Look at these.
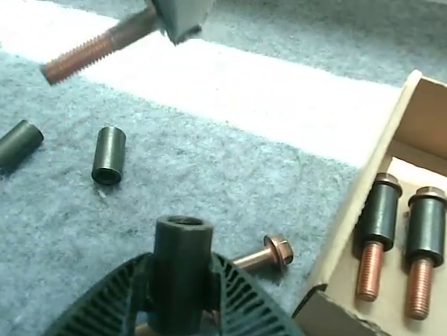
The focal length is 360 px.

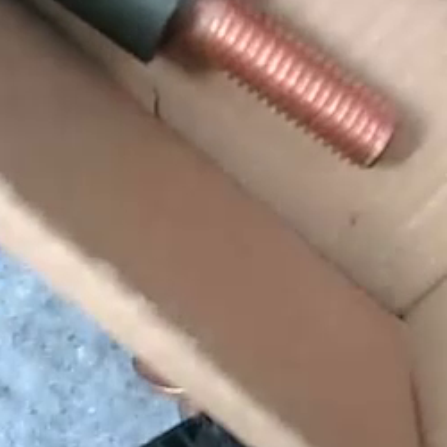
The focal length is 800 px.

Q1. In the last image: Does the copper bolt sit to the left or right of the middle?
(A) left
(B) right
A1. (B) right

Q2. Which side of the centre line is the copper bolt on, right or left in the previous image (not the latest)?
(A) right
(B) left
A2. (B) left

